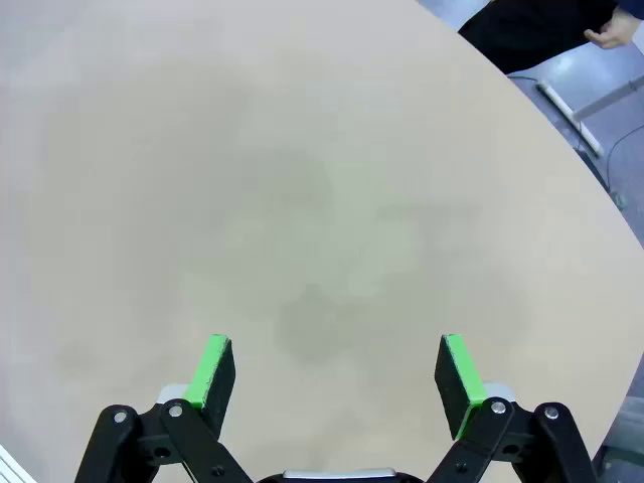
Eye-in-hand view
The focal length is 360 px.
quick check: the spot at pixel [135, 123] or the spot at pixel [618, 338] closer to cam?
Answer:
spot at pixel [135, 123]
At what distance from the camera does the spot at pixel [589, 259] appear, in centimeters?
Answer:
31.9
i need the depth for the spot at pixel [449, 261]
Give it in centimeters.
Answer:
28.6
Estimate the camera's range to the spot at pixel [257, 110]. Give it in centimeters.
Answer:
27.3
I want to know how far the spot at pixel [449, 261] is from the spot at pixel [589, 259]. Give it in centimeters.
Answer:
18.5
Is the camera more than 40 cm away from the spot at pixel [519, 263]? Write 1 for yes and 0 for no.
Answer:
0
Depth estimate for the spot at pixel [400, 368], please. Give it in centimeters.
Answer:
26.8
If you stretched a string from the spot at pixel [257, 110] straight to the spot at pixel [519, 263], how long would it be, in centimeters?
Answer:
26.2
